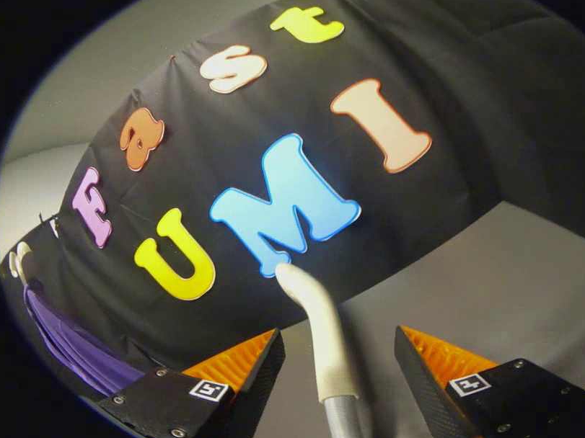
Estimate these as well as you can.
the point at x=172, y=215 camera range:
68.8 cm
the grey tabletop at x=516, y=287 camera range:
15.0 cm
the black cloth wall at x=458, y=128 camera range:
48.0 cm
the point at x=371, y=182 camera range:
56.6 cm
